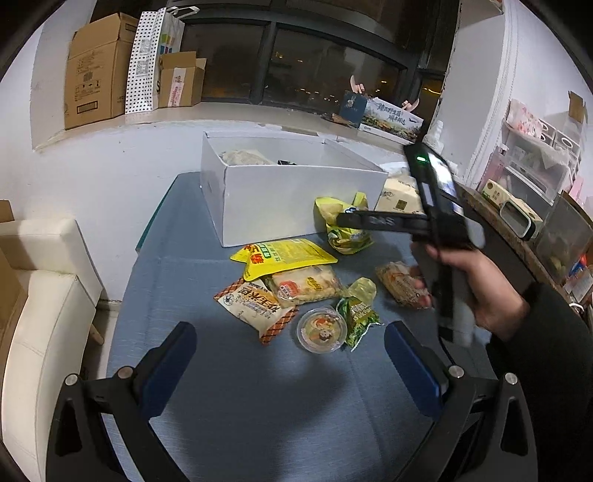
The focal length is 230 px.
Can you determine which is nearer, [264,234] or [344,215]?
[344,215]

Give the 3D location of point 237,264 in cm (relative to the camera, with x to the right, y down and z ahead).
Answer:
(-7.1, 0.9, 29.2)

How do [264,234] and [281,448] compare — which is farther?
[264,234]

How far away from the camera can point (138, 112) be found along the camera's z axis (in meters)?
0.500

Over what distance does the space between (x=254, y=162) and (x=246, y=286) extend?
0.191 metres

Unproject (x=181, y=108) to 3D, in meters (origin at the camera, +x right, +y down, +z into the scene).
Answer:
(-0.369, -0.493, 0.572)

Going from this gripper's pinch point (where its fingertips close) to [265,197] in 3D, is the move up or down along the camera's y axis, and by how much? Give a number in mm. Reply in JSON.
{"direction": "up", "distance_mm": 111}

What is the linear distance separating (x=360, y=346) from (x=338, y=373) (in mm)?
44

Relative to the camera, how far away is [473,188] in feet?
2.181

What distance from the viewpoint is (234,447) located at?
0.441 feet

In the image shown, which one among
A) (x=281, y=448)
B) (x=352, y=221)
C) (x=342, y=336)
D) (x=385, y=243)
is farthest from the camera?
(x=385, y=243)

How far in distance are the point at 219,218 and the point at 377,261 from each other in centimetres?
25.4

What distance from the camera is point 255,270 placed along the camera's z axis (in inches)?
10.02

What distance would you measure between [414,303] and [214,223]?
32.0 cm

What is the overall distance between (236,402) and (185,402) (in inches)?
1.81

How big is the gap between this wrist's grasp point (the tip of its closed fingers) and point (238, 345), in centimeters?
10.9

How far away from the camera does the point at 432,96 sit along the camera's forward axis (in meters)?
0.731

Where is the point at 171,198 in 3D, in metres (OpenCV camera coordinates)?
(-0.231, -0.111, 0.381)

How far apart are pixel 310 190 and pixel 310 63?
0.887 metres

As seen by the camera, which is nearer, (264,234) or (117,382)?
(117,382)

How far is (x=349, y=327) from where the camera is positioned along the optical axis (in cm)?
21.7

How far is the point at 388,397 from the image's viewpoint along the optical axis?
189 mm

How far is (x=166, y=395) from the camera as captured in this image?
0.224 feet

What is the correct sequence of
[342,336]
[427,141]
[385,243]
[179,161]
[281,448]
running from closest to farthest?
[281,448] → [342,336] → [385,243] → [179,161] → [427,141]

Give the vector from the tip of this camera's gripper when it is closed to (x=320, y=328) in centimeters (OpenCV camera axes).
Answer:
(2.7, 3.3, 7.7)

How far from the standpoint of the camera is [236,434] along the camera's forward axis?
0.144 meters

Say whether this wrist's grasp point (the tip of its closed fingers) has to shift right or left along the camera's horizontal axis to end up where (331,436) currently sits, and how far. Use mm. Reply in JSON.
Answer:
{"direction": "right", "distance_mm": 35}
